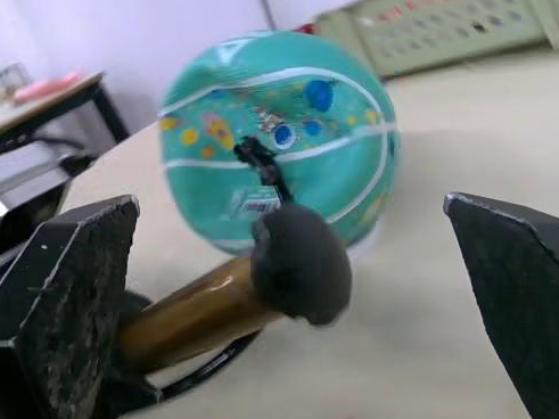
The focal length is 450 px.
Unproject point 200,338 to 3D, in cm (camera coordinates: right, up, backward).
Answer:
(-3.2, -5.2, -18.2)

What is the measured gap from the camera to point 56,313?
0.06m

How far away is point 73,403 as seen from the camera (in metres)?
0.07

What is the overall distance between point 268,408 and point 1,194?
169 mm

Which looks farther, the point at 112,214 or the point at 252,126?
the point at 252,126

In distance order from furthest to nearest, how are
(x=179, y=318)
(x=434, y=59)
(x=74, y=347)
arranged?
(x=434, y=59) → (x=179, y=318) → (x=74, y=347)

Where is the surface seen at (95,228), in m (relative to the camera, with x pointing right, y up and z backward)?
(-0.031, -0.003, -0.073)

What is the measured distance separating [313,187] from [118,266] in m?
0.19

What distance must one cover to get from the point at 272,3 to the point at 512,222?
1063 millimetres

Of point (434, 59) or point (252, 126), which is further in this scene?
point (434, 59)

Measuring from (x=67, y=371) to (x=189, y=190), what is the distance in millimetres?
248

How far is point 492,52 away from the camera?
0.50 meters

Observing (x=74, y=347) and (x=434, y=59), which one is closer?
(x=74, y=347)

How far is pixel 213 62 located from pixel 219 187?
0.08 metres

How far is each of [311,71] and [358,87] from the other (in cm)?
2.9

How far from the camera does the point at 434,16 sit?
0.49 m

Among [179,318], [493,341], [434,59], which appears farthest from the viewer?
[434,59]

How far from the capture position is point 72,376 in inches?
2.63

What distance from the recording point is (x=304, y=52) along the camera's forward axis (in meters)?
0.27

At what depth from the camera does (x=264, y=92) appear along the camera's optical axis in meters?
0.27

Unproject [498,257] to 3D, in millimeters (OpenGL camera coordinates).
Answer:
(40, -9, -85)

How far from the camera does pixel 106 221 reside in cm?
7.9

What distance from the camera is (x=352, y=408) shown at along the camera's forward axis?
0.742 feet
